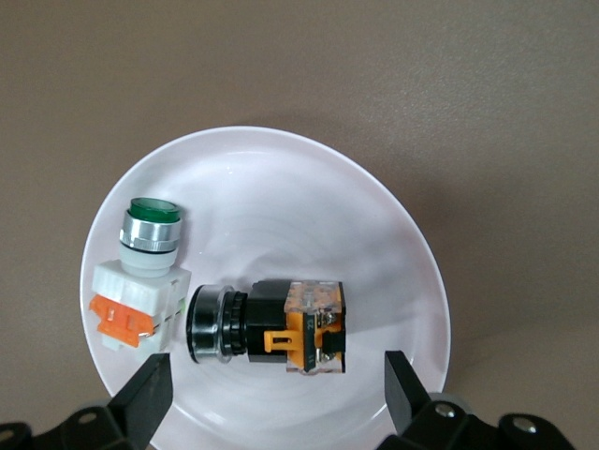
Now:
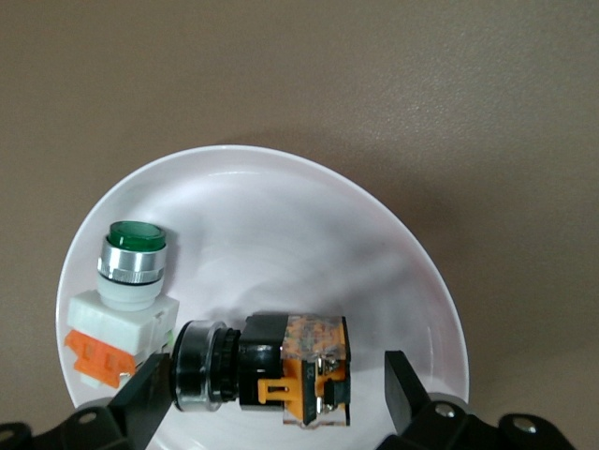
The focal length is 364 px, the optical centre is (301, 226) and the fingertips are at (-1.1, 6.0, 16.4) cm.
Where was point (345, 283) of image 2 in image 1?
[343, 253]
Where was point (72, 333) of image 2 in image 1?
[96, 297]
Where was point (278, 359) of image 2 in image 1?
[282, 314]
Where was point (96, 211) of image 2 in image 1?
[118, 188]
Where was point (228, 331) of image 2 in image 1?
[237, 293]
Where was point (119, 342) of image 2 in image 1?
[139, 305]
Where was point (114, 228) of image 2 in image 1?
[134, 202]
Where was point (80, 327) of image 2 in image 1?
[104, 292]
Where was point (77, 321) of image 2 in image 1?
[101, 286]
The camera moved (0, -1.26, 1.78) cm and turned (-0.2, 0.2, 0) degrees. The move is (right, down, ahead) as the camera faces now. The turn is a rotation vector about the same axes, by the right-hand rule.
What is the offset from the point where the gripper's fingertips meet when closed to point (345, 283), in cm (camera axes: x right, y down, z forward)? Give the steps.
Same point in image 1: (343, 253)
Lens distortion: small
Without the rotation = (343, 253) rotated by (0.2, -0.2, 0) degrees = (342, 252)
Shift in y = 252 - 283 = -31 px
Pixels from centre = 252 - 226 = 26 px
Depth = (focal length · move down - pixels from centre · move ahead) / shift = (364 · (-1.26) - 26 · 1.78) / (-31) = (-458.64 - 46.28) / (-31) = -504.92 / (-31) = 16.3 cm
Right of the camera = (x - centre x) · depth / focal length = (345 - 301) · 16.3 / 364 = 2.0 cm
Down from the camera = (y - centre y) · depth / focal length = (283 - 226) · 16.3 / 364 = 2.6 cm
Offset = (right, down, depth) - fingertips = (2.0, 2.6, 16.3) - (-1.1, 6.0, 16.4) = (3.1, -3.4, -0.1) cm
Would closing now pinch that exact spot? no
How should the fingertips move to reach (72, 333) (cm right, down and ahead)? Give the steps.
Same point in image 1: (96, 297)
Lens distortion: small
Without the rotation = (96, 297) rotated by (0.2, -0.2, 0) degrees = (94, 296)
Shift in y = 296 - 333 = -37 px
Pixels from centre = 296 - 226 = 70 px
Depth = (focal length · move down - pixels from centre · move ahead) / shift = (364 · (-1.26) - 70 · 1.78) / (-37) = (-458.64 - 124.6) / (-37) = -583.24 / (-37) = 15.8 cm
Right of the camera ≈ -10.1 cm
Down from the camera ≈ 4.7 cm
Offset = (right, down, depth) - fingertips = (-10.1, 4.7, 15.8) - (-1.1, 6.0, 16.4) = (-9.0, -1.3, -0.6) cm
Would closing now pinch that exact spot? no
